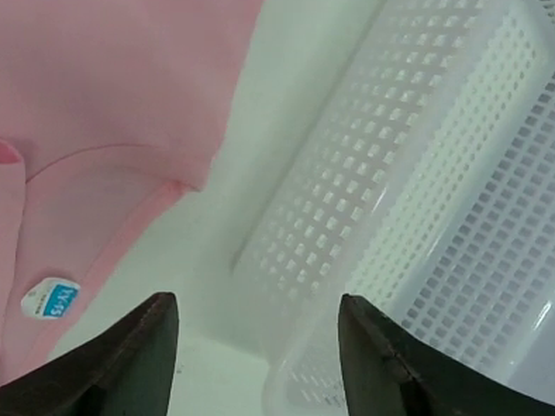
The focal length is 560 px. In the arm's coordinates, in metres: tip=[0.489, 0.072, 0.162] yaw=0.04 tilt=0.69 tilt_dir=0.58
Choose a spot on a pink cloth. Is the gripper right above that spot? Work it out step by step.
Pink cloth: at (27, 51)
Spot straight below the gripper: (70, 136)
Error right in the picture ≈ -0.011 m
Error up in the picture ≈ 0.041 m
Picture right, in the arm's axes = (cos(yaw), sin(yaw)) = (cos(0.04), sin(0.04)) = (0.999, 0.040)
Picture up, in the arm's axes = (-sin(yaw), cos(yaw)) = (-0.040, 0.999)
Move = error right × picture right + error up × picture up = -0.011 × (0.999, 0.040) + 0.041 × (-0.040, 0.999) = (-0.013, 0.041) m
Goal = tip + move = (0.489, 0.072) + (-0.013, 0.041) = (0.476, 0.113) m
Distance to move = √((-0.013)² + 0.041²) = 0.043 m
Lined up (within 0.02 m)? 0.043 ≥ 0.02, so no
